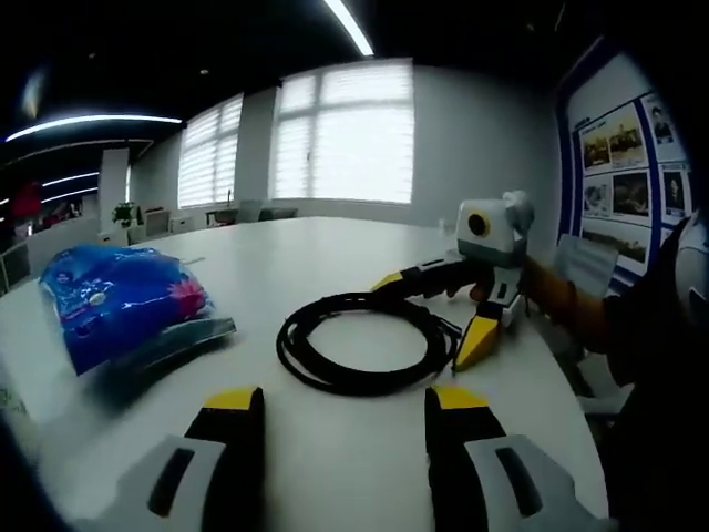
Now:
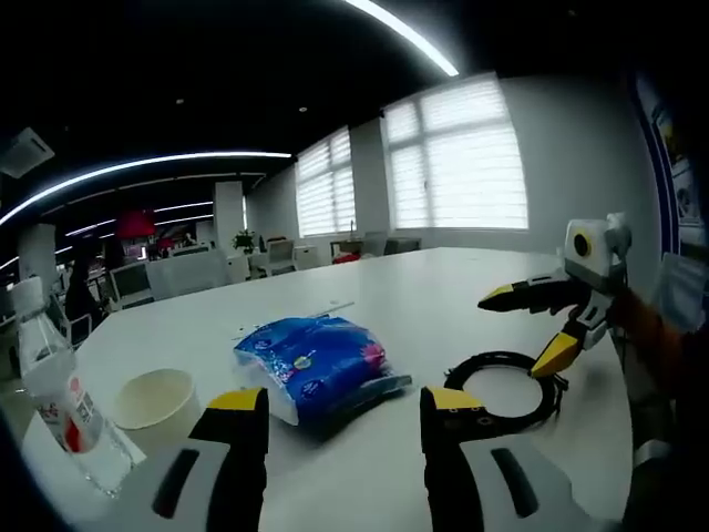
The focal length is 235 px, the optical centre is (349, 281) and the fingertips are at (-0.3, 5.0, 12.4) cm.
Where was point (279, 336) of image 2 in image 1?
[82, 267]
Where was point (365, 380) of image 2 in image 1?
[171, 324]
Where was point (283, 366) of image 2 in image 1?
[76, 302]
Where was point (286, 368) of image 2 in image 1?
[79, 305]
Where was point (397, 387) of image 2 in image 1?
[215, 334]
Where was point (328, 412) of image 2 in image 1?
[123, 363]
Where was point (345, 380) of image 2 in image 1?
[139, 320]
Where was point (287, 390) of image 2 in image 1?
[63, 326]
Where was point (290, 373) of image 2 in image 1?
[82, 310]
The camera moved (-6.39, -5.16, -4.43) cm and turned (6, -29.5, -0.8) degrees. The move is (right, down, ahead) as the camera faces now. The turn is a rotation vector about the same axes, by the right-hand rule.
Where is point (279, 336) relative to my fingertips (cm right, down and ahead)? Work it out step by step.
Match in image 1: (82, 267)
Lens distortion: too large to triangulate
Depth ≈ 21.7 cm
Right of the camera ≈ -6.8 cm
Down from the camera ≈ 5.3 cm
From the fingertips = (right, down, depth) - fingertips = (-6.8, 5.3, 21.7) - (-0.3, 5.0, 12.4) = (-6.5, 0.3, 9.3) cm
Between the fingers? no
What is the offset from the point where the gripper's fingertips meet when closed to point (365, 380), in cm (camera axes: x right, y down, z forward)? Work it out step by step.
Match in image 1: (171, 324)
Lens distortion: too large to triangulate
Depth ≈ 21.7 cm
Right of the camera ≈ 1.5 cm
Down from the camera ≈ 9.8 cm
From the fingertips = (right, down, depth) - fingertips = (1.5, 9.8, 21.7) - (-0.3, 5.0, 12.4) = (1.8, 4.8, 9.3) cm
Between the fingers? no
